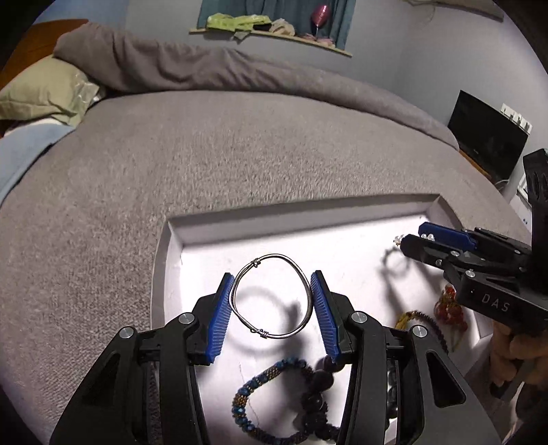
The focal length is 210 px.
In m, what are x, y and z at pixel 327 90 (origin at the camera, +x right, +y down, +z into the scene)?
(0.179, -0.457, 0.585)

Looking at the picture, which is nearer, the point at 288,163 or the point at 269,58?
the point at 288,163

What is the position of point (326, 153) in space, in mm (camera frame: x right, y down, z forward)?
(85, -117, 320)

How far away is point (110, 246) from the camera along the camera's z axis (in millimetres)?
142

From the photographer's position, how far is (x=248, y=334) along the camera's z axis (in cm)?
12.2

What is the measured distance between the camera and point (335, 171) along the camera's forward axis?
0.28 metres

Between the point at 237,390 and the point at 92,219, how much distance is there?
202 millimetres

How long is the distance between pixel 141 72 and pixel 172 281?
70.6 centimetres

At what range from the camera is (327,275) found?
161mm

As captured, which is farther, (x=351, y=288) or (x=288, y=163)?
(x=288, y=163)

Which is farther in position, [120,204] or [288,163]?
[288,163]

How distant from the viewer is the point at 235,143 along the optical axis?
0.29 meters

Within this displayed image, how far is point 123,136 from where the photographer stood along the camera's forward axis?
0.28 meters

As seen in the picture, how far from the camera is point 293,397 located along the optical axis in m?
0.10

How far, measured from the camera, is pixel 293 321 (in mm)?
132

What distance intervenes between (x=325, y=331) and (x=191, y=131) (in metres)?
0.35

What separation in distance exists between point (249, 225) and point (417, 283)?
168mm

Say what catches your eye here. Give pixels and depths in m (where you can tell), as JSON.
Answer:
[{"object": "black screen", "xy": [486, 137]}, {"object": "silver wire bangle", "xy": [274, 260]}, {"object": "blue beaded bracelet", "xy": [253, 387]}, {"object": "white tray", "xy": [212, 229], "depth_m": 0.154}, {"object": "rolled grey blanket", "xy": [240, 75], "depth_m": 0.524}]
